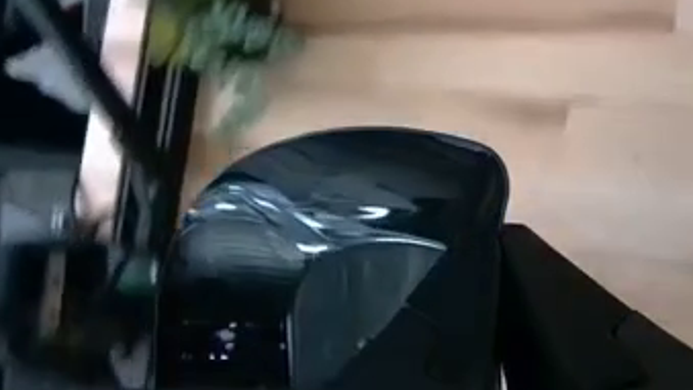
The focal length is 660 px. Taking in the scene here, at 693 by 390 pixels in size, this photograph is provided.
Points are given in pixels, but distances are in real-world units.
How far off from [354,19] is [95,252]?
9.63 inches

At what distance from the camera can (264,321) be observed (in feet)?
0.45

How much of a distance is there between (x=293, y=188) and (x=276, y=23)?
0.43 m

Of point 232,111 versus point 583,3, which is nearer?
point 583,3

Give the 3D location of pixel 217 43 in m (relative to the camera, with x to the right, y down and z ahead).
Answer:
(-0.097, -0.117, 0.519)

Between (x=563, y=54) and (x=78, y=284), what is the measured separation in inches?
12.74

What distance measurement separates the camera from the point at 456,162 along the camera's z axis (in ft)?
0.42

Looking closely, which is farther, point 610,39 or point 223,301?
point 610,39

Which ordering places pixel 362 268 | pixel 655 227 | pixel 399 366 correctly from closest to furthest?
pixel 399 366 → pixel 362 268 → pixel 655 227

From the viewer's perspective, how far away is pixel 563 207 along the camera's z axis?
382 millimetres

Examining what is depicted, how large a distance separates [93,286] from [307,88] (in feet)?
0.70

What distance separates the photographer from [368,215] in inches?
5.13

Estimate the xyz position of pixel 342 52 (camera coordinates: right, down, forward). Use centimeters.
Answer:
(-0.2, -11.2, 51.6)

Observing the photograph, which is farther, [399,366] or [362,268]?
[362,268]

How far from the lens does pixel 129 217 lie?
65.2cm

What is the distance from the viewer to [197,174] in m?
0.63

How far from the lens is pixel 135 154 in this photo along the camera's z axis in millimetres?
618

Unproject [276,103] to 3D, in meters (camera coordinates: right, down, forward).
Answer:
(-0.056, -0.078, 0.565)

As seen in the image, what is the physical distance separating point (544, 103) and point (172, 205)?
0.38 meters

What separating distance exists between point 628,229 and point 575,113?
0.251ft

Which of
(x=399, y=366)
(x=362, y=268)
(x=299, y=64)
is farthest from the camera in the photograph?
(x=299, y=64)

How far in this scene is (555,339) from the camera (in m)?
0.07

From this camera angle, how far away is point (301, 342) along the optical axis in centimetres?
13.4
